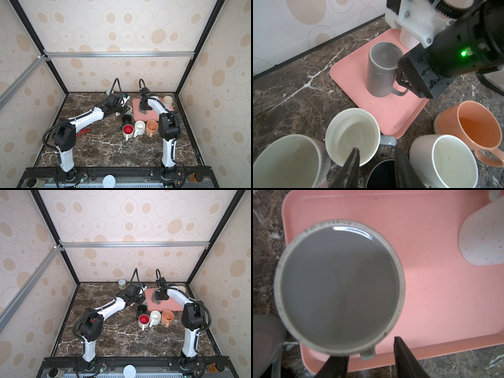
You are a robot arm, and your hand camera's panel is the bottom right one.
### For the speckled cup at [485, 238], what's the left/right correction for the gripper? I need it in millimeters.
161 millimeters right, more or less.

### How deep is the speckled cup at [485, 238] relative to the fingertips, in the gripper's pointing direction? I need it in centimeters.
Around 9.4 centimeters forward.

